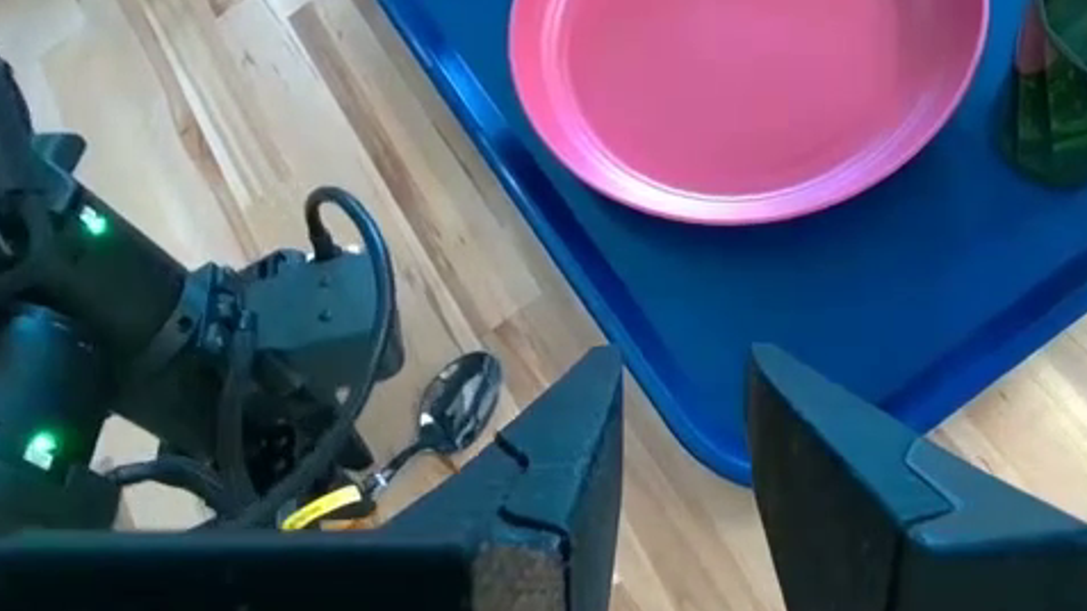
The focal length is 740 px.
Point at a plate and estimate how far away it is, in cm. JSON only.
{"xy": [750, 5], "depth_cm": 42.3}
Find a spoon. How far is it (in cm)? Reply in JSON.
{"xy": [461, 393], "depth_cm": 39.3}
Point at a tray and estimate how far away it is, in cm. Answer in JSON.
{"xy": [912, 302], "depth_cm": 36.3}
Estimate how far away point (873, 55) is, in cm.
39.7
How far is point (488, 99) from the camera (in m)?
0.449
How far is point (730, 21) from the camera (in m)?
0.423
